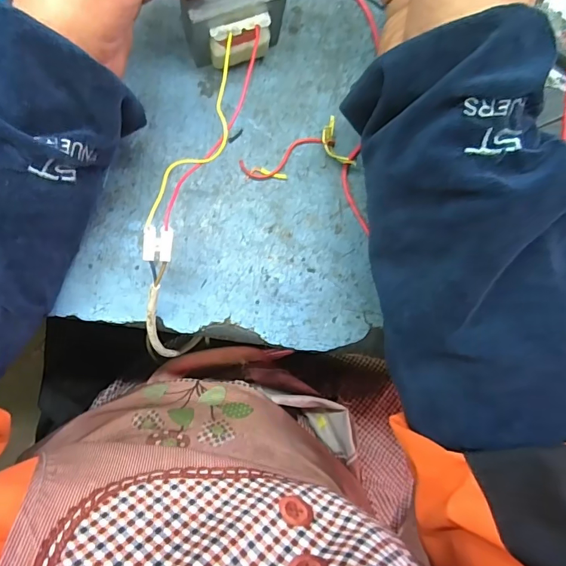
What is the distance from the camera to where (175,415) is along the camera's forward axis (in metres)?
0.352

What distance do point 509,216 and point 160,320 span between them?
0.734 feet

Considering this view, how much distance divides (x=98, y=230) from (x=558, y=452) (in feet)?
1.021

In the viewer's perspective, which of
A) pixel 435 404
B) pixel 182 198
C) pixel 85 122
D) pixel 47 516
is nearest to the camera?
pixel 47 516

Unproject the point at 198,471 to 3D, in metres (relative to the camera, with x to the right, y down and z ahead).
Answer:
(-0.047, 0.100, 0.236)

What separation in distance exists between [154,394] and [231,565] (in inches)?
8.84

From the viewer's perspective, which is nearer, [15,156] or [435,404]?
[15,156]

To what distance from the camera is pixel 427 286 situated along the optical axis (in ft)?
0.840

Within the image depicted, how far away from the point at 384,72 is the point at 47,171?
18.7cm

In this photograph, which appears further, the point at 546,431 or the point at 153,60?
the point at 153,60

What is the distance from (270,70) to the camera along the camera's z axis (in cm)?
34.2

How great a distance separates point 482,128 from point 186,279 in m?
0.204

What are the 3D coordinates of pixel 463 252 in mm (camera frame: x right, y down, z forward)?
(91, -17, 243)

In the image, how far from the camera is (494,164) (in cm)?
23.7

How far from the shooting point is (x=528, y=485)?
25.0 cm

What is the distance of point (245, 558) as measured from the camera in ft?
0.636

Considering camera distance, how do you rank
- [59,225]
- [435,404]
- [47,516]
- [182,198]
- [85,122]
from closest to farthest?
[47,516] → [85,122] → [59,225] → [435,404] → [182,198]

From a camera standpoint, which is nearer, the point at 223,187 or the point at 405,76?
the point at 405,76

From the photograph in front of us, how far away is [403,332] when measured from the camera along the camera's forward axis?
0.902 feet

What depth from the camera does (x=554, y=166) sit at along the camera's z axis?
0.245m

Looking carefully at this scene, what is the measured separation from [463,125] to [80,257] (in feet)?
0.841

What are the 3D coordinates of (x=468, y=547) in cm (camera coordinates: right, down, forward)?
(10.5, 15.4, 27.9)

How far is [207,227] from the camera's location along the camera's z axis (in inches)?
12.78
